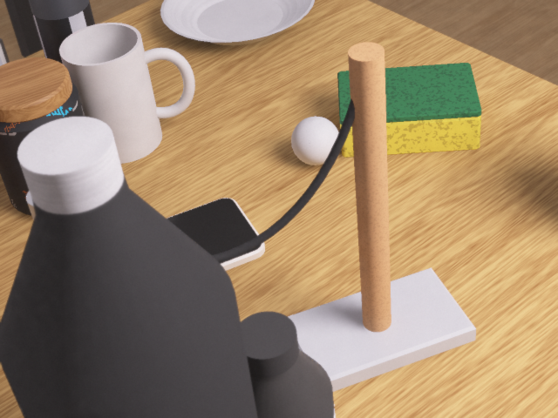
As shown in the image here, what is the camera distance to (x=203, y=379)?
325 millimetres

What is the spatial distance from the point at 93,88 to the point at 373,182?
312 millimetres

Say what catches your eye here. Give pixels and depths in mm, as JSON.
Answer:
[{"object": "ball", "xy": [314, 139], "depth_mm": 751}]

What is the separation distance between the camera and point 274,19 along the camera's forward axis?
960 mm

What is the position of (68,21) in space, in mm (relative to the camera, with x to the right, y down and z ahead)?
(-183, -163, 821)

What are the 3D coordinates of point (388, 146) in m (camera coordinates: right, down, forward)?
(0.089, -0.051, 0.772)

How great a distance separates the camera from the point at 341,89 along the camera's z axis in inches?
31.09

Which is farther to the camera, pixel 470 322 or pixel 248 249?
pixel 470 322

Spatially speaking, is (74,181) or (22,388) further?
(22,388)

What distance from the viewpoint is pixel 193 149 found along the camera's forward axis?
2.664ft

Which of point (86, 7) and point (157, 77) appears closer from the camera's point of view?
point (86, 7)

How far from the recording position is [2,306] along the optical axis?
0.69 m

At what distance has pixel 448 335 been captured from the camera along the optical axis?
0.61 metres

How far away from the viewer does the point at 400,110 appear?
75.9cm

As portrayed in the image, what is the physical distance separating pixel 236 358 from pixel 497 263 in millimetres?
370

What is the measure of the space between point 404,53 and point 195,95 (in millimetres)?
201

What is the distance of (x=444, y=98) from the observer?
765 mm

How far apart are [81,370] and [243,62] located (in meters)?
0.63
